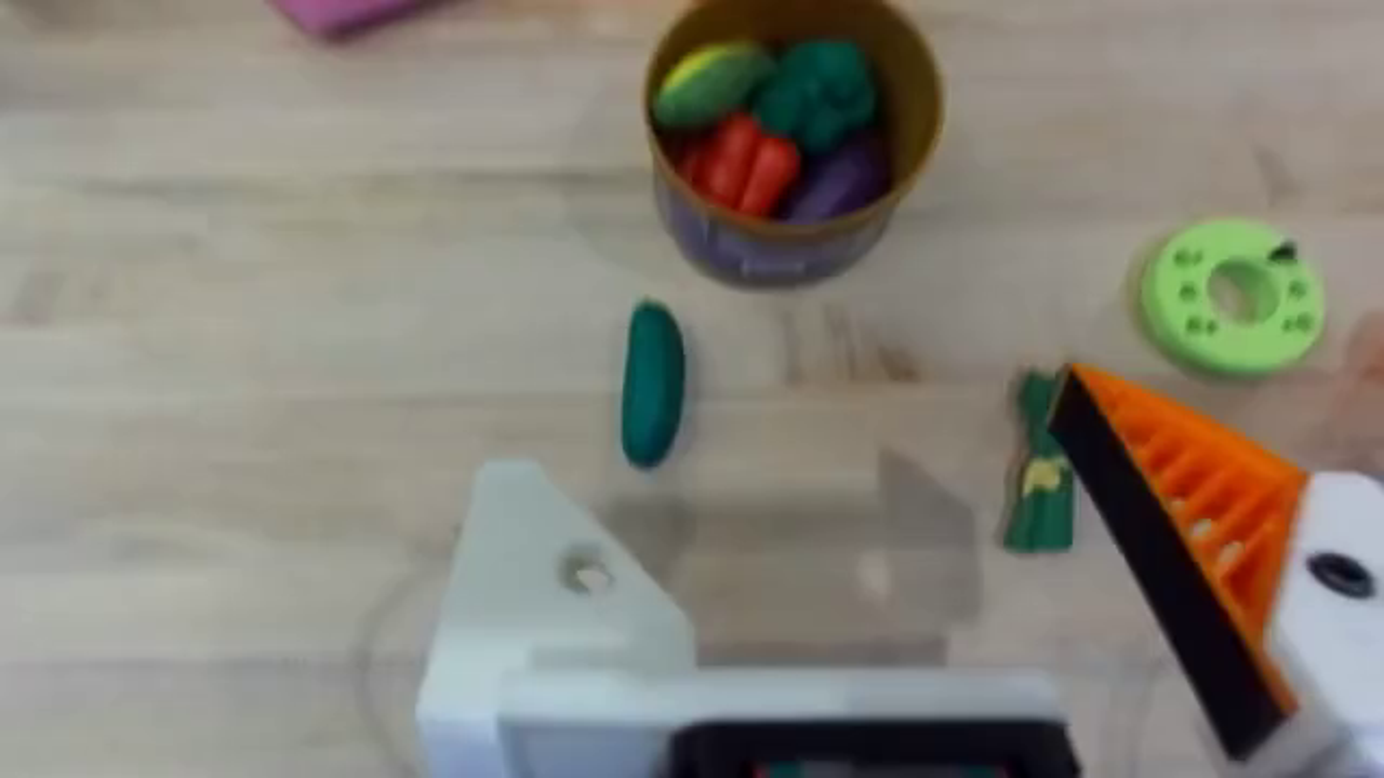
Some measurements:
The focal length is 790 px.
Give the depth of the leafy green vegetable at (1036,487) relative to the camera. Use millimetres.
401mm
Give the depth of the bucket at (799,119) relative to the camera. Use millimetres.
403mm
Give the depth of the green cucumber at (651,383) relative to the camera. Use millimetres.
407mm
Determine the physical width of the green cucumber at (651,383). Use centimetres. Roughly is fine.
3cm
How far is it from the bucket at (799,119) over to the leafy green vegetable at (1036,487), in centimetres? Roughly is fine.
22cm
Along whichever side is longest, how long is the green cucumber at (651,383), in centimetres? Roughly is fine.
9cm
